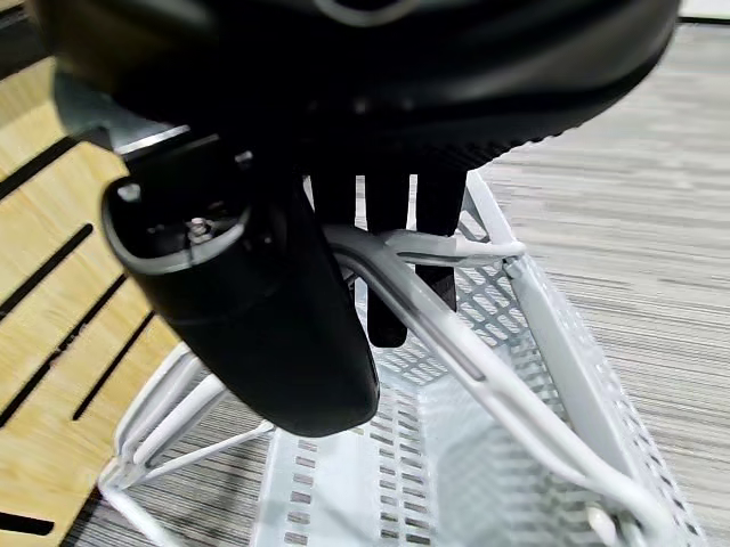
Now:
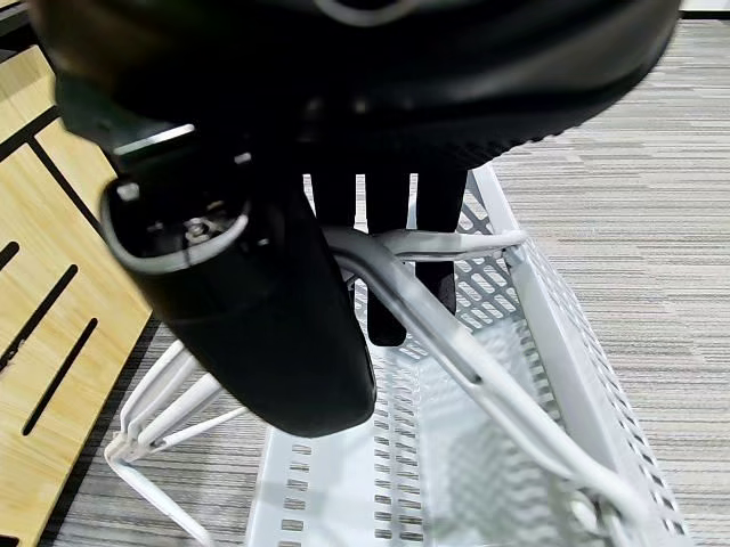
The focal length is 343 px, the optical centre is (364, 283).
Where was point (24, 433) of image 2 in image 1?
[73, 418]
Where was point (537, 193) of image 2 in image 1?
[626, 219]
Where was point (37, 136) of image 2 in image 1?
hidden
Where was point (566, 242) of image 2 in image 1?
[657, 280]
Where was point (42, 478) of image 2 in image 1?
[84, 462]
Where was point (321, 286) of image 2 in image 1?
on the gripper
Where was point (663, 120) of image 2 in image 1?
out of view
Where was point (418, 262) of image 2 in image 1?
moved
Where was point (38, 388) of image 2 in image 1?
[91, 371]
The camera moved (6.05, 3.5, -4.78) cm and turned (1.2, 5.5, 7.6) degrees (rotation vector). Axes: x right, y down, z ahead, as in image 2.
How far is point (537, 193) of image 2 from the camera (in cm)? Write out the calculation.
Same point in image 1: (626, 219)
Lens distortion: small
Corrected for the turn = (626, 219) rotated by (-1.2, -5.5, -7.6) degrees = (567, 201)
Parallax in x = 567 - 537 = 30 px
Pixels from centre = 567 - 364 = 203 px
Depth = (focal length · move right - pixels from centre · move ahead) / parallax = (343 · 6.05 - 203 · (-4.78)) / 30 = (2075.15 - (-970.34)) / 30 = 3045.49 / 30 = 101.5 cm
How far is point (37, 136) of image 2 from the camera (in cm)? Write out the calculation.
Same point in image 1: hidden, so can't triangulate
Depth ≈ 48.5 cm
